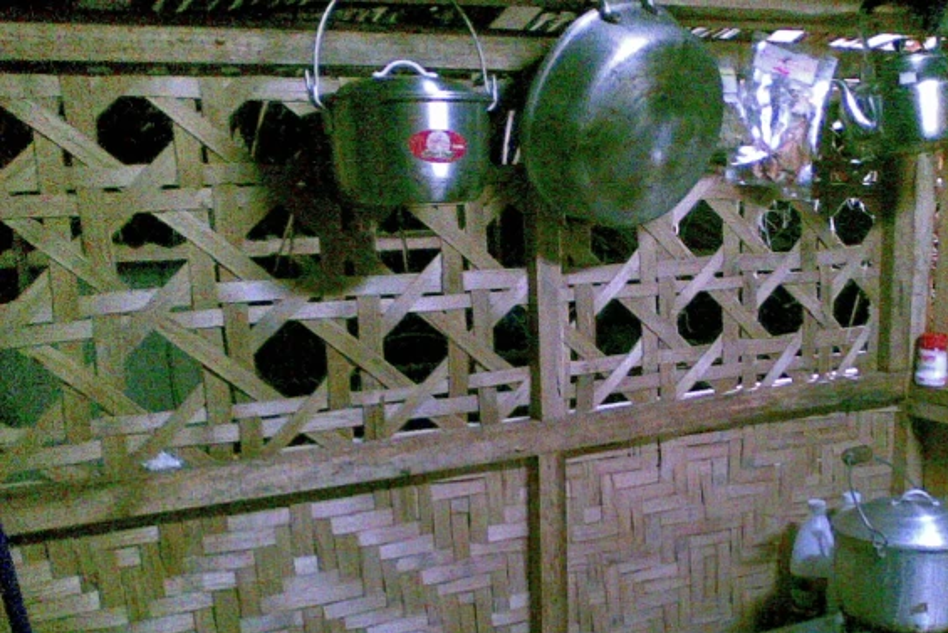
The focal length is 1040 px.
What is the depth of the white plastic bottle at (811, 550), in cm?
312.1
